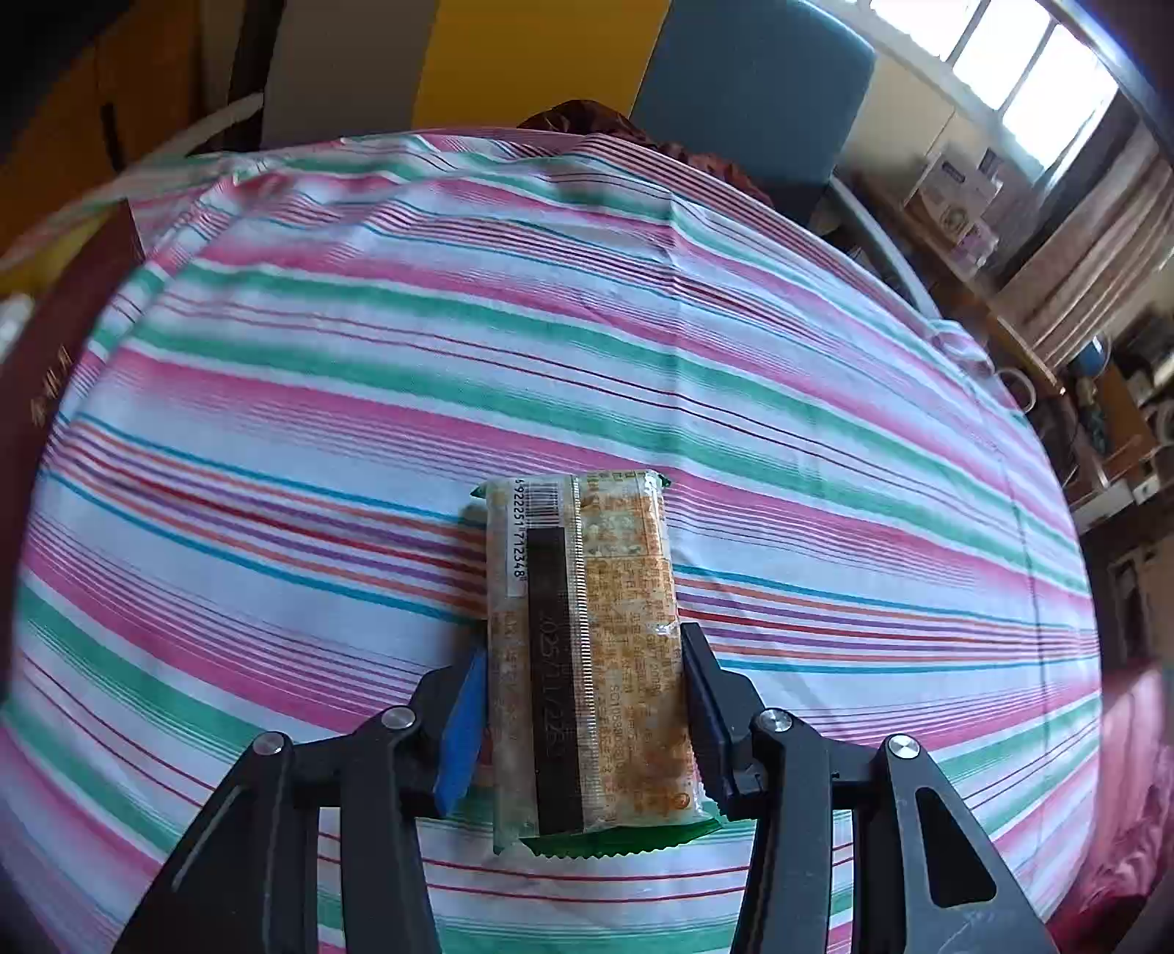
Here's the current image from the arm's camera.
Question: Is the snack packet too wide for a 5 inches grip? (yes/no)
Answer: No

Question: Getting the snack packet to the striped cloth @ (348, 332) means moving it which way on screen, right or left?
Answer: Left

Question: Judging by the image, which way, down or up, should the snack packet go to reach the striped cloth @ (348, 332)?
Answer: Up

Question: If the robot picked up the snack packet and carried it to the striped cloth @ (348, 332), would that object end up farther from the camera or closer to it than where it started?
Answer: Farther

